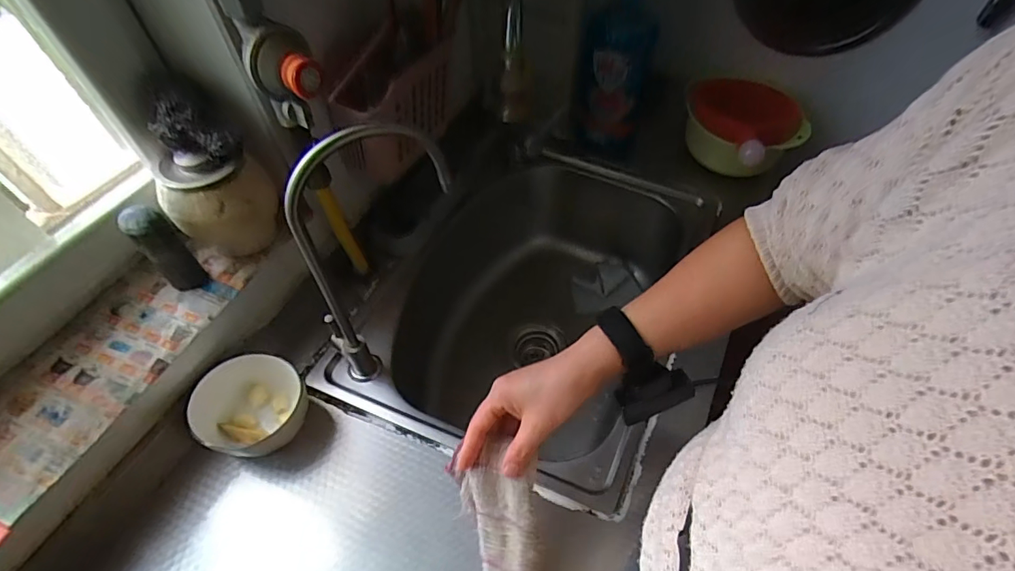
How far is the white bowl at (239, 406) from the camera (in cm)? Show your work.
Endpoints: (186, 406), (307, 406)
Real size ≈ 13.9 cm
Size in pixels = 307 - 186 = 121 px
Focal length ≈ 490 px
Depth = focal length × real size / size in pixels = 490 × 13.9 / 121 = 56.3 cm
